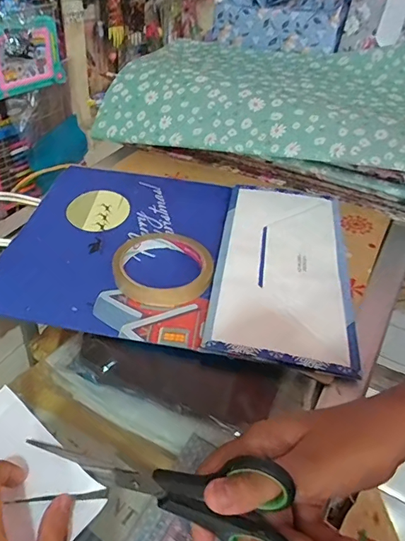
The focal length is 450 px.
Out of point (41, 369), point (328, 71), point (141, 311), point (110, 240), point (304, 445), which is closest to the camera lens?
point (304, 445)

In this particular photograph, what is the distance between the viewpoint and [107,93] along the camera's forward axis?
2.047 feet

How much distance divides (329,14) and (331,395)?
57.6cm

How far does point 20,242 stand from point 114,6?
1.771 meters

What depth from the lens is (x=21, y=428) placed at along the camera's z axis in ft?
0.958

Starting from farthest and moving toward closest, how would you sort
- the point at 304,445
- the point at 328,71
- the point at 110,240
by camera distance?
the point at 328,71, the point at 110,240, the point at 304,445

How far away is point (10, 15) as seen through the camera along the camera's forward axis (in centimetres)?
115.5

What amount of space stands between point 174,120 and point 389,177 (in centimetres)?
25.8

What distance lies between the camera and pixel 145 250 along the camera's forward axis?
0.451 m

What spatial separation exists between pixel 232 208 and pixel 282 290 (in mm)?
130

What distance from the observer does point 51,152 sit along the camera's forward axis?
1.478 metres

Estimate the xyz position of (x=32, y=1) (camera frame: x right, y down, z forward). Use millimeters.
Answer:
(-469, -739, 1195)

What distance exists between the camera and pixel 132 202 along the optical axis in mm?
508

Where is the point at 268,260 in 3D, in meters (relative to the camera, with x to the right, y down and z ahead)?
(0.062, -0.010, 0.443)

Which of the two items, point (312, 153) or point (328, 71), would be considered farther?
point (328, 71)

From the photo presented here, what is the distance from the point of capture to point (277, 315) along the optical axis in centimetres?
39.0

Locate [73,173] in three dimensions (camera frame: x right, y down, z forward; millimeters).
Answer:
(-162, -121, 549)

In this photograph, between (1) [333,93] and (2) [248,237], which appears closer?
(2) [248,237]

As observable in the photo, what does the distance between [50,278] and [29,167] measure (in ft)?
3.696

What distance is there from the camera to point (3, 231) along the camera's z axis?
47.9 centimetres

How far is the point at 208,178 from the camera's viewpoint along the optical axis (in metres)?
0.576

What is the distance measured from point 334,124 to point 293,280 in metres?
0.191

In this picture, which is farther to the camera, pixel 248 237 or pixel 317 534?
pixel 248 237
